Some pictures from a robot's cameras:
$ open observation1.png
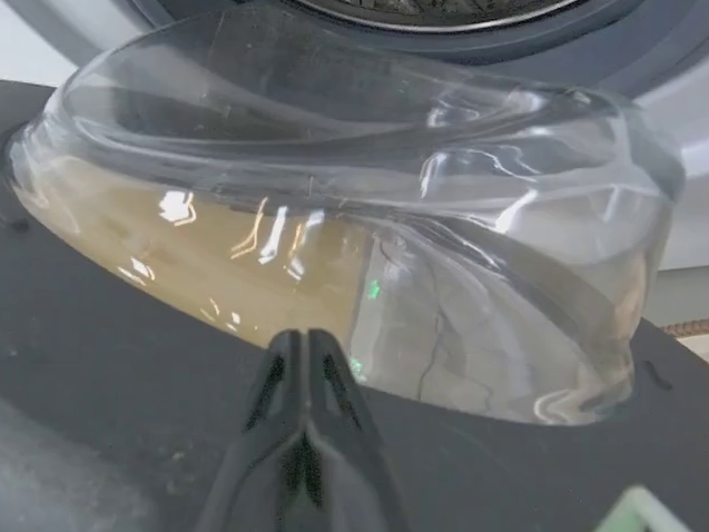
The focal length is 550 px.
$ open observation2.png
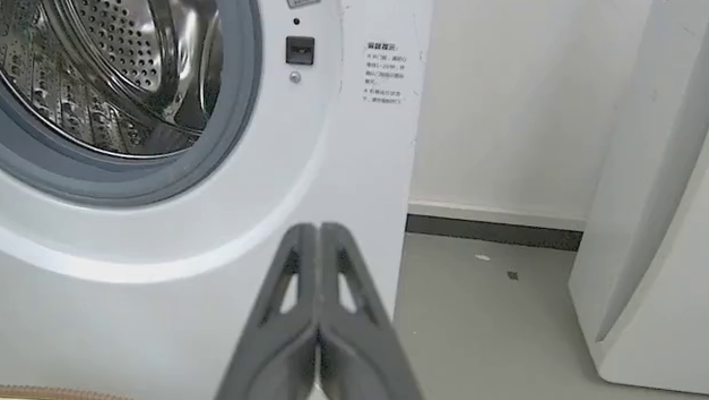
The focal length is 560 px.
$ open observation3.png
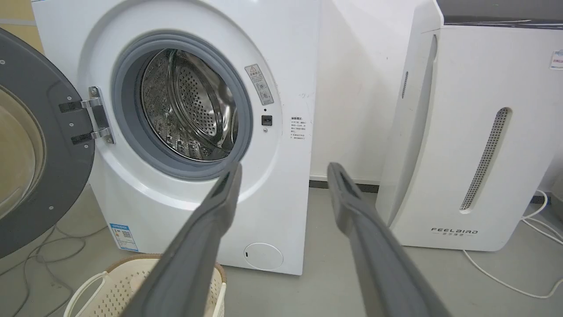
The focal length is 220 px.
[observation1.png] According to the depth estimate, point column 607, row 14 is 34.2cm from the camera.
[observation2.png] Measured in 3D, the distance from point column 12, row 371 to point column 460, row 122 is 77.5cm.
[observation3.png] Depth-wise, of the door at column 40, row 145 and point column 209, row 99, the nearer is the door at column 40, row 145.
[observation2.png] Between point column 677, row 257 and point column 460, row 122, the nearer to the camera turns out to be point column 677, row 257.
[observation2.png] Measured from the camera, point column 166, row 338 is 59.0cm away.
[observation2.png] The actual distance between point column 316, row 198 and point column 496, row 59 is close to 56.1cm.
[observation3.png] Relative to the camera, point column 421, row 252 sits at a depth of 73.1cm.
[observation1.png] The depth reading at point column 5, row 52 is 37.2cm.
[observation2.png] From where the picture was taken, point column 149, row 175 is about 51.2cm away.
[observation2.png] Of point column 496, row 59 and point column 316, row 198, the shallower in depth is point column 316, row 198.
